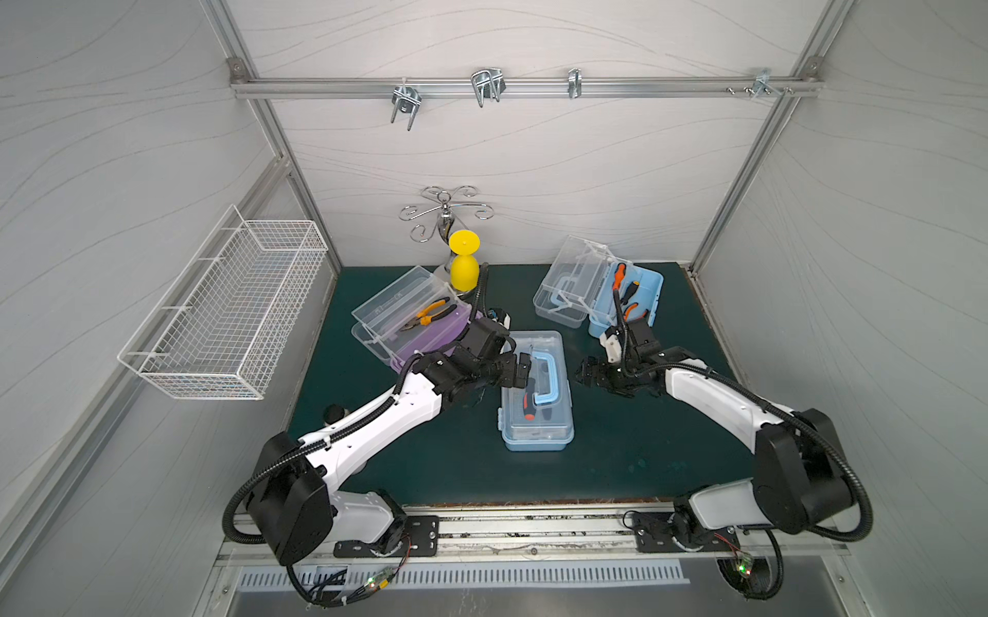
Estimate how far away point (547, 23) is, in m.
0.750
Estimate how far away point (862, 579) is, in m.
0.717
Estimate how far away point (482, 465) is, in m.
0.846
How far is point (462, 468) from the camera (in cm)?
83.7
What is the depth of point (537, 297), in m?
1.098
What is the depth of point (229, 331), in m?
0.689
